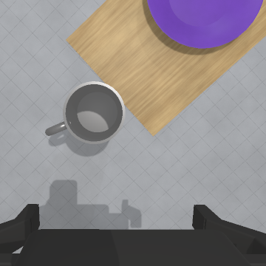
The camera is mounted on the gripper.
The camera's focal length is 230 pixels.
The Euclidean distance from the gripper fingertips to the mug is 235mm.
